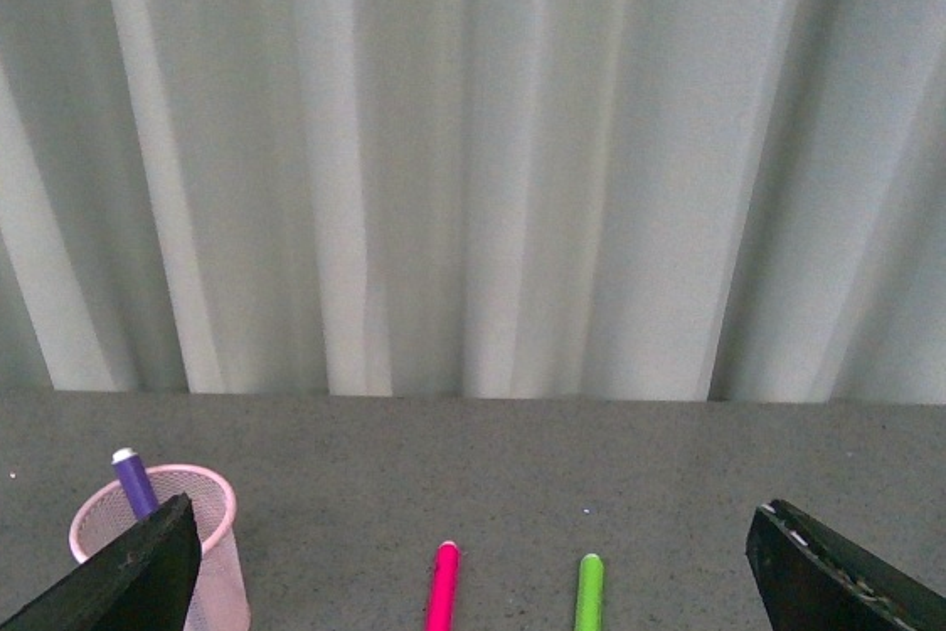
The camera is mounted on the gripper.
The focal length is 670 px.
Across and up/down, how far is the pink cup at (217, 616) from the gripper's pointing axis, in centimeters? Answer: left 11.4 cm, down 23.6 cm
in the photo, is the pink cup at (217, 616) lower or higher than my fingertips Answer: lower
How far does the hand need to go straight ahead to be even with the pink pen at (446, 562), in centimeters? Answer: 24.7 cm
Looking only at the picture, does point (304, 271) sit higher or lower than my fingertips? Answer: higher
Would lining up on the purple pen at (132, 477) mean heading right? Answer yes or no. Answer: no
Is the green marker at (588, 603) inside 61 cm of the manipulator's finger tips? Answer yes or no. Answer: yes
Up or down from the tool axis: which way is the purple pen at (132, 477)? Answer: down
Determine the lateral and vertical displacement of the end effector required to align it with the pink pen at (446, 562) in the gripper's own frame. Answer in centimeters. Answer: right 1.7 cm, down 26.7 cm
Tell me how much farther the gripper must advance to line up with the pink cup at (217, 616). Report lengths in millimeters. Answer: 177 mm
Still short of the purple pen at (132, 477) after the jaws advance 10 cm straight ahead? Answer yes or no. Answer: yes
